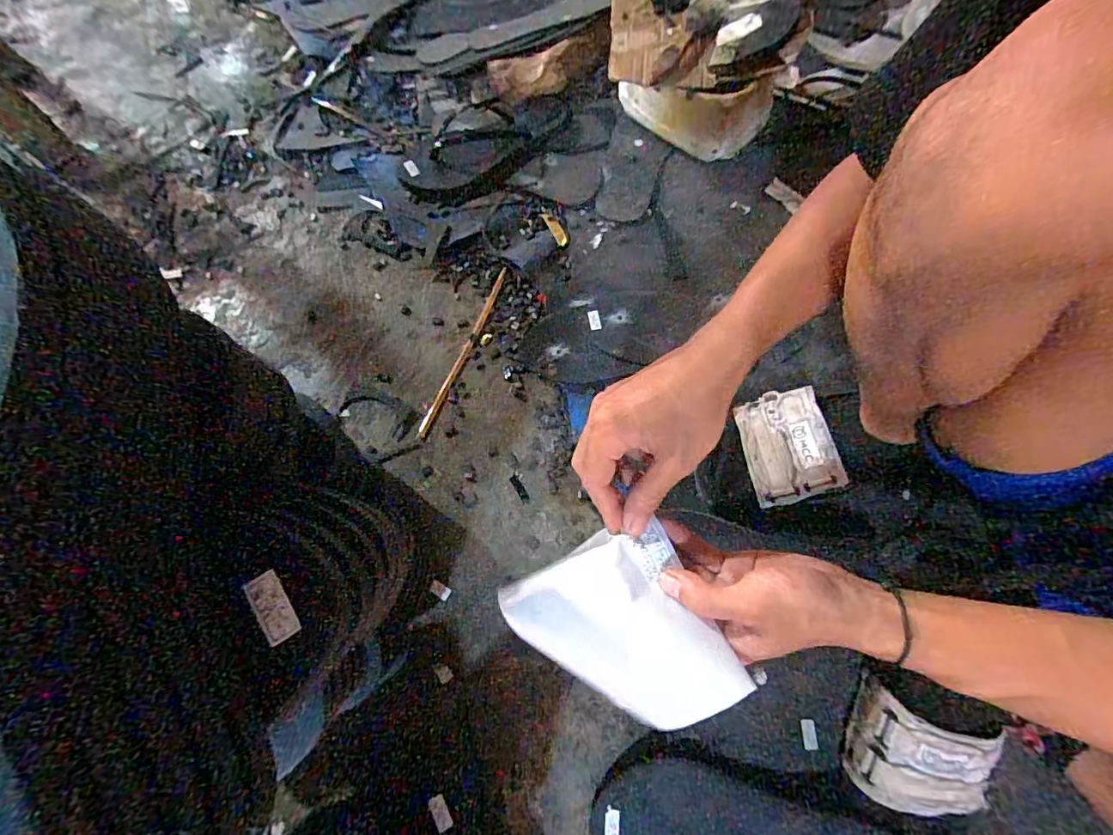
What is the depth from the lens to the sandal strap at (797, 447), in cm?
48.8
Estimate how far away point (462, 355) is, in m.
0.57
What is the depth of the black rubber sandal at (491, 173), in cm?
64.7
